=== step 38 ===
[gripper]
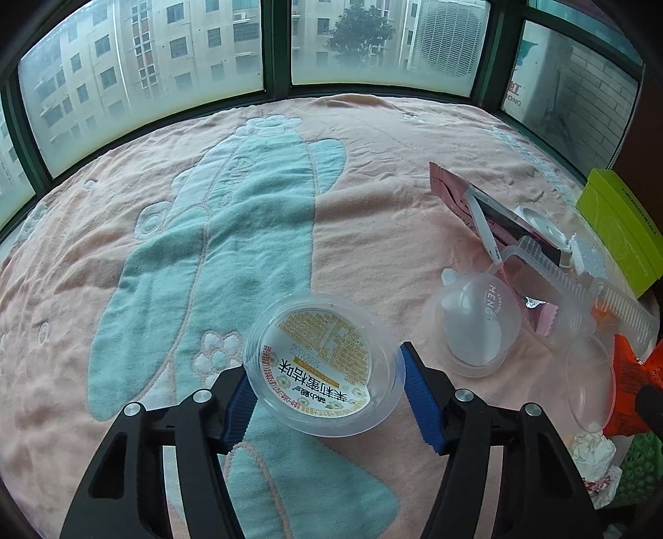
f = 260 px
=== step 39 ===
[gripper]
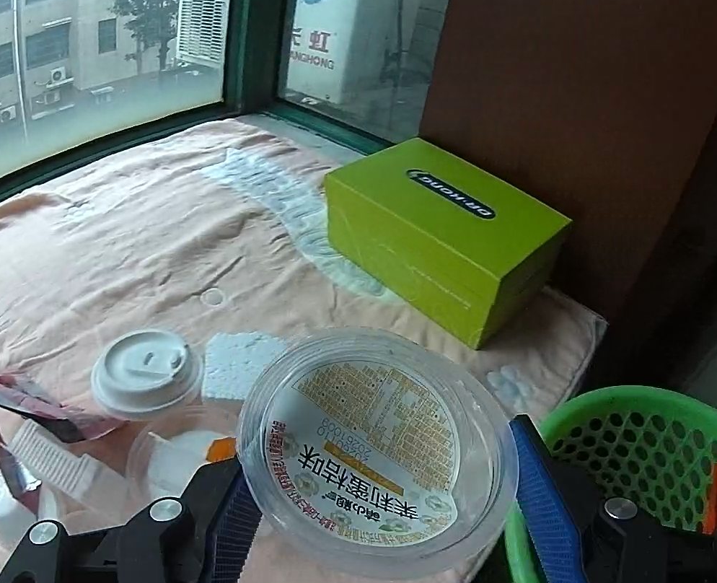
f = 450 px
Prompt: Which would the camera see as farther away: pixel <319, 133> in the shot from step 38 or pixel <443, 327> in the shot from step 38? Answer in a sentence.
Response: Pixel <319, 133> in the shot from step 38 is farther.

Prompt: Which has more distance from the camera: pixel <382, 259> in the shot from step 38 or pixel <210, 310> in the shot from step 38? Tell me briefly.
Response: Probably pixel <382, 259> in the shot from step 38.

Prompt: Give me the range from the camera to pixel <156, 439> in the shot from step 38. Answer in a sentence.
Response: It's roughly 6 centimeters from the lens.

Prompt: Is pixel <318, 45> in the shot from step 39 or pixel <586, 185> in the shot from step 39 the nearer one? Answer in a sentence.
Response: Pixel <586, 185> in the shot from step 39 is closer to the camera.

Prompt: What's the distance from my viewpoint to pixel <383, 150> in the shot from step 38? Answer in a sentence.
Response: It's roughly 28 centimeters from the lens.

